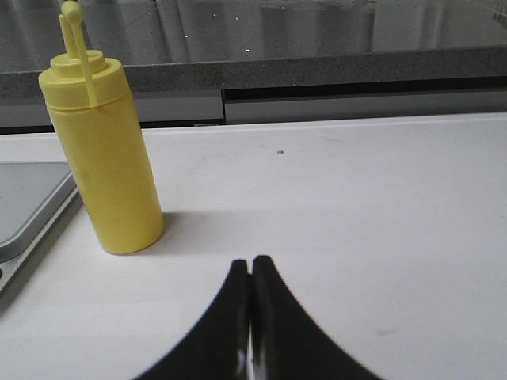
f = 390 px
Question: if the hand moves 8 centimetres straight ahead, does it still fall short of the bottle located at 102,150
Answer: yes

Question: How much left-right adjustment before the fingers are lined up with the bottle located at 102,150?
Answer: My estimate is 11.8 centimetres left.

